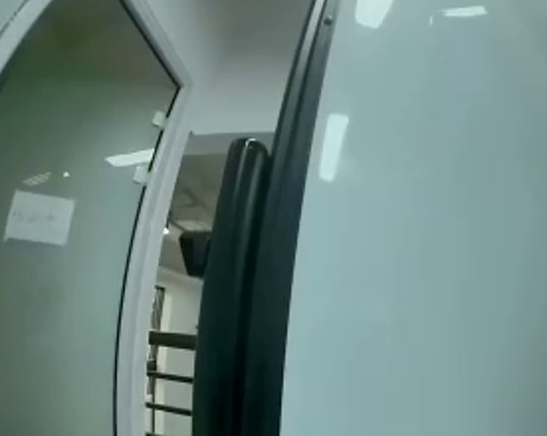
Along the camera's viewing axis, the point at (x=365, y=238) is 145 millimetres out.
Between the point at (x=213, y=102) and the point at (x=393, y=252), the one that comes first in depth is the point at (x=393, y=252).
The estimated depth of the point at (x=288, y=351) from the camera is 130 millimetres.
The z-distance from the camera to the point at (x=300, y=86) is 181 millimetres.
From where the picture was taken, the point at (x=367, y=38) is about 197 millimetres away.
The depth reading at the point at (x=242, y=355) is 127 millimetres.
